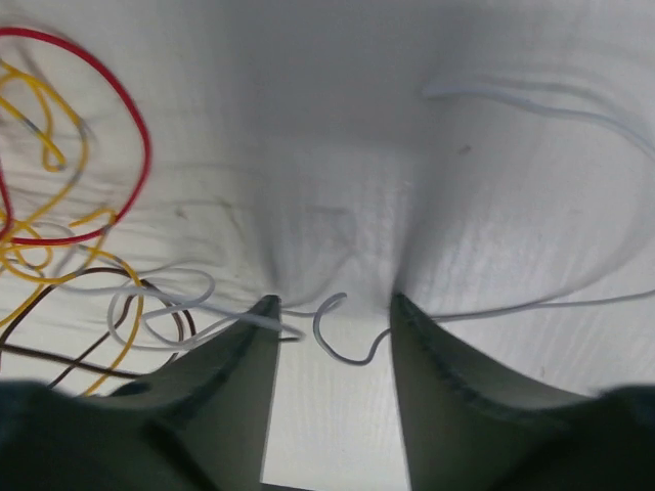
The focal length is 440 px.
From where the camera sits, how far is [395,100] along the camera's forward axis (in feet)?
0.332

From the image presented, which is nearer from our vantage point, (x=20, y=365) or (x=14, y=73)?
(x=14, y=73)

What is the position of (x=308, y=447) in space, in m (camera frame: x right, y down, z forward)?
(-0.010, 0.109, 0.238)

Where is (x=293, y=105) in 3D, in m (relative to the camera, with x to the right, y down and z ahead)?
(-0.008, -0.034, 0.106)

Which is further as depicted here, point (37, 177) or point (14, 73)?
point (37, 177)

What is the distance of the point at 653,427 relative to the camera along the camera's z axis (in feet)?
0.101

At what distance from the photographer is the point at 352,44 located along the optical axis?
0.309ft

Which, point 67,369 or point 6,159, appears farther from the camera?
point 67,369

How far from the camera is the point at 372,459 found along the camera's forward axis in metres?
0.237

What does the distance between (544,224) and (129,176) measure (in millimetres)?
118

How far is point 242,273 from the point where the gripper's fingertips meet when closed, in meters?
0.032

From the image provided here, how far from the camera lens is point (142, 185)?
0.426 feet

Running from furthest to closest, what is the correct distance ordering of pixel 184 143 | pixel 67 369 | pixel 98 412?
pixel 67 369 → pixel 184 143 → pixel 98 412

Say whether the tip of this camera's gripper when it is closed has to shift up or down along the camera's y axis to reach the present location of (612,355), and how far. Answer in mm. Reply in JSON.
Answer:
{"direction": "down", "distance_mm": 21}

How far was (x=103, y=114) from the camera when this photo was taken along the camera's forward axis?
4.55 inches

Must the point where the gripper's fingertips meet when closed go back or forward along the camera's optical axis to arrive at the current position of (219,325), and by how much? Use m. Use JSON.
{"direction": "forward", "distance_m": 0.021}

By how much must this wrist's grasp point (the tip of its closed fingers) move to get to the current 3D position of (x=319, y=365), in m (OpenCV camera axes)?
(-0.005, 0.032, 0.032)

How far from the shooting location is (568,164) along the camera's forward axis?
10.5 centimetres

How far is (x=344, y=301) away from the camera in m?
0.152

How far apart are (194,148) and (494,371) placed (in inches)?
3.59

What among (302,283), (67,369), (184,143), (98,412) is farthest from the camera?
(67,369)

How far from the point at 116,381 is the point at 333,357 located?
114 mm

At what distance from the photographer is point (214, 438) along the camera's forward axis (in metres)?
0.073

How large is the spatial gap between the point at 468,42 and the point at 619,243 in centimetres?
7.2

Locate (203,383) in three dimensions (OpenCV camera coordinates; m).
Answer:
(-0.021, 0.024, 0.076)

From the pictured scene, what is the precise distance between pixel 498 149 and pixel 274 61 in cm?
5.7

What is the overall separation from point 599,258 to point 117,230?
0.148 m
